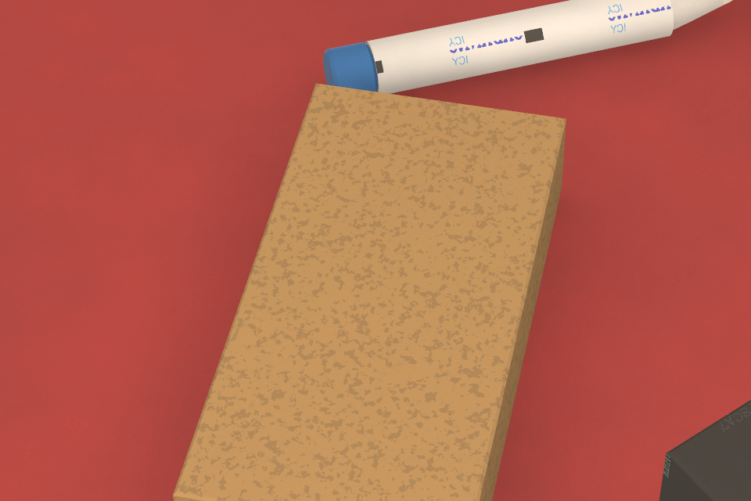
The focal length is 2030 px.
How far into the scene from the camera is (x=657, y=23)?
0.63 m

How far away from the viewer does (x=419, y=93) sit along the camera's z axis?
2.054 ft

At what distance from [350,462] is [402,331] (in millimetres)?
43

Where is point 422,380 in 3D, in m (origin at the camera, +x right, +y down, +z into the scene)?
(0.012, 0.033, 0.514)

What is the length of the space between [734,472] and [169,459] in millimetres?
166

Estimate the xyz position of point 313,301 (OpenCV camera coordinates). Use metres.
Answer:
(-0.016, 0.013, 0.531)

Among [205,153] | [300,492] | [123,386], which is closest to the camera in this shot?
[300,492]

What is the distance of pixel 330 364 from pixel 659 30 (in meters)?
0.18

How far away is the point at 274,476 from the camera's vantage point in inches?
19.49

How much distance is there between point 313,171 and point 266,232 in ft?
0.08

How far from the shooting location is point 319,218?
55.1 cm

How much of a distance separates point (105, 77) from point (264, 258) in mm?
121

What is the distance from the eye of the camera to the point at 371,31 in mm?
645

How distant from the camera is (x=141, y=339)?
56.4 cm

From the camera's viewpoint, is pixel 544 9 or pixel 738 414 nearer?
pixel 738 414

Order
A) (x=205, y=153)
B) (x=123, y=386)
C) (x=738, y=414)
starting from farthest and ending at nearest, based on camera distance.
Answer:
(x=205, y=153) → (x=123, y=386) → (x=738, y=414)

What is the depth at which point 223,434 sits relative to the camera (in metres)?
0.50

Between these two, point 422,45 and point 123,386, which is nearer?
point 123,386

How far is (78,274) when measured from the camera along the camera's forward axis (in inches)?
22.84

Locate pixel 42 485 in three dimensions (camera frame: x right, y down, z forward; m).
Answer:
(-0.087, 0.062, 0.532)

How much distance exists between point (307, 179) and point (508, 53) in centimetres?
9.4

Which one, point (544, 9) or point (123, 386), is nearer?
point (123, 386)

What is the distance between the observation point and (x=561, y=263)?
579mm
